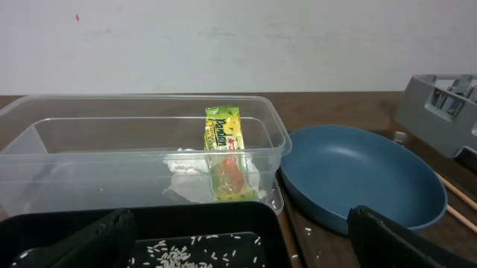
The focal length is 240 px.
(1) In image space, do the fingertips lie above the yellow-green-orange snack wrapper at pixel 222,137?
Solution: no
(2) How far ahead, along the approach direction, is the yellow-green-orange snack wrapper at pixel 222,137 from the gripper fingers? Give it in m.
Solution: around 0.210 m
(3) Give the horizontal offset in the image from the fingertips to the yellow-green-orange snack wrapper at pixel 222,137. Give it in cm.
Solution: 2.3 cm left
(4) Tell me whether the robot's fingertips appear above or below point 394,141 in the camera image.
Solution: below
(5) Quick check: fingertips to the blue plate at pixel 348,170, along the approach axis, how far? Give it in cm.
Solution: around 23.9 cm
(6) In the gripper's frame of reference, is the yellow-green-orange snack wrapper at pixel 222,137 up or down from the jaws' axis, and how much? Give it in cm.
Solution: 7.0 cm down
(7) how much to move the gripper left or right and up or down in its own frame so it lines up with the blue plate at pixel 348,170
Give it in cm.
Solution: 16.6 cm right, then 14.1 cm down
